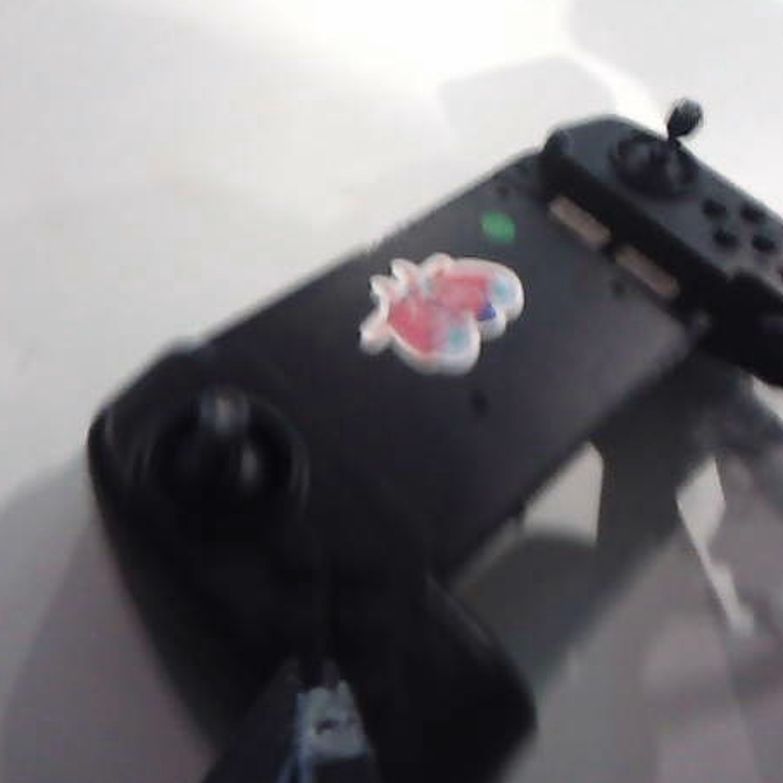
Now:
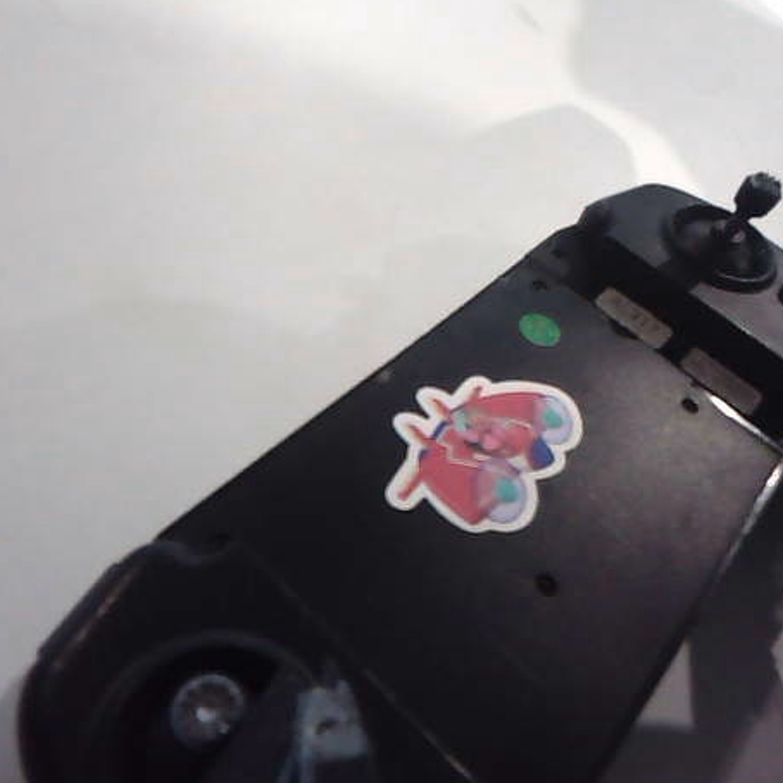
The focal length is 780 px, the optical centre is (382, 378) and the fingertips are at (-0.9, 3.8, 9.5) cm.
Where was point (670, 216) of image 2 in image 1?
[616, 139]
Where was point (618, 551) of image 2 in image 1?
[538, 385]
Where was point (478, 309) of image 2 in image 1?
[449, 207]
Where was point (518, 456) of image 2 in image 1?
[467, 311]
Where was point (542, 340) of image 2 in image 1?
[499, 233]
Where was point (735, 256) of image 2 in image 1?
[667, 172]
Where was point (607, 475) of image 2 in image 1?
[539, 332]
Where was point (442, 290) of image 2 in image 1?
[425, 194]
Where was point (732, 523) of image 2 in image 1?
[631, 371]
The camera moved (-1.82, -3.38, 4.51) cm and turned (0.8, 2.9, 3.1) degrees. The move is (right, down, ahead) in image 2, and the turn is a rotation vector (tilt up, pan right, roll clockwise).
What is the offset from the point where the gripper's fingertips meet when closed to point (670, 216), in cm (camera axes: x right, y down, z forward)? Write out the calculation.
Same point in image 1: (616, 139)
Lens distortion: small
With the camera's turn undone = (616, 139) rotated by (-0.8, -2.9, -3.1) degrees = (560, 143)
Shift in x = 560 - 670 = -110 px
Pixels from centre = 560 - 382 = 178 px
Depth = (focal length · move right - pixels from centre · move ahead) / shift = (780 · (-1.82) - 178 · 4.51) / (-110) = (-1419.6 - 802.78) / (-110) = -2222.38 / (-110) = 20.2 cm
Right of the camera = (x - centre x) · depth / focal length = (670 - 382) · 20.2 / 780 = 7.5 cm
Down from the camera = (y - centre y) · depth / focal length = (216 - 378) · 20.2 / 780 = -4.2 cm
Offset = (right, down, depth) - fingertips = (7.5, -4.2, 20.2) - (-0.9, 3.8, 9.5) = (8.4, -8.0, 10.7) cm
Between the fingers? no
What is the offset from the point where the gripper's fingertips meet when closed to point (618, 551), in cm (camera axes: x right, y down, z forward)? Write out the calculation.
Same point in image 1: (538, 385)
Lens distortion: small
With the camera's turn undone = (538, 385) rotated by (-0.8, -2.9, -3.1) degrees = (498, 388)
Shift in y = 388 - 551 = -163 px
Pixels from centre = 388 - 378 = 10 px
Depth = (focal length · move down - pixels from centre · move ahead) / shift = (780 · (-3.38) - 10 · 4.51) / (-163) = (-2636.4 - 45.1) / (-163) = -2681.5 / (-163) = 16.5 cm
Right of the camera = (x - centre x) · depth / focal length = (618 - 382) · 16.5 / 780 = 5.0 cm
Down from the camera = (y - centre y) · depth / focal length = (551 - 378) · 16.5 / 780 = 3.7 cm
Offset = (right, down, depth) - fingertips = (5.0, 3.7, 16.5) - (-0.9, 3.8, 9.5) = (5.9, -0.1, 7.0) cm
Between the fingers? no
